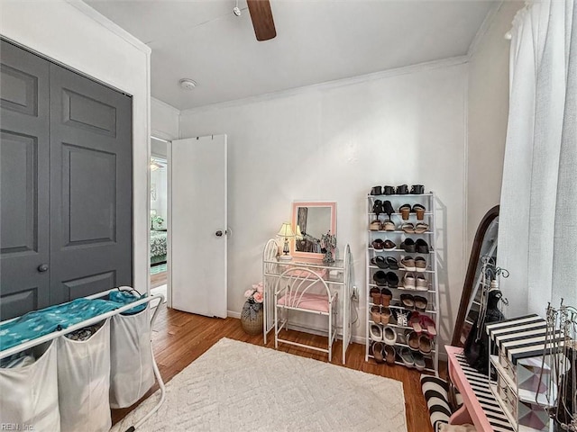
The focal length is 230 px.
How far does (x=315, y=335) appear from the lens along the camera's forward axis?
232cm

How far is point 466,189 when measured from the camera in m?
1.84

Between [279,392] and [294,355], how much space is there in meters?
0.41

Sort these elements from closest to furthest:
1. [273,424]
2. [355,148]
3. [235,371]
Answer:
1. [273,424]
2. [235,371]
3. [355,148]

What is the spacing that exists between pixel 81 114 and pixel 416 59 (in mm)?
2529

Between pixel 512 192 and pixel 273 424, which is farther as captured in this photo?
pixel 273 424

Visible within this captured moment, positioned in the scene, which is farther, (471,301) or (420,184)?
(420,184)

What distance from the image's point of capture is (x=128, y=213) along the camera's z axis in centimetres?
170

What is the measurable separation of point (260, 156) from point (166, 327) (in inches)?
83.8

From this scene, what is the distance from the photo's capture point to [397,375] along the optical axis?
1.75 m

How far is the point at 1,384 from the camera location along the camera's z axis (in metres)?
0.84

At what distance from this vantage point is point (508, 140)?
106 centimetres

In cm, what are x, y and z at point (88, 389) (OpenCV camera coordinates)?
(-97, 84, 110)

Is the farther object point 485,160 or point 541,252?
point 485,160

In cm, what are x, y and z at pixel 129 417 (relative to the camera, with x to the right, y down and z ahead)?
(-98, 124, 139)

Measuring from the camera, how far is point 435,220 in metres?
1.94

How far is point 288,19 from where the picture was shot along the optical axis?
148cm

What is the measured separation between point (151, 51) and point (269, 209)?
168 cm

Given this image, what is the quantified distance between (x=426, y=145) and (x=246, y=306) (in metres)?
2.30

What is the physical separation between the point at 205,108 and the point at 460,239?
119 inches

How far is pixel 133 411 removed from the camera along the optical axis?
1429mm

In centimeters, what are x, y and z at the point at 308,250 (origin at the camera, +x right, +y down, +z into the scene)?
(21, 35, 231)

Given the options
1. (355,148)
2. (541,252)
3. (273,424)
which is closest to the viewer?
(541,252)
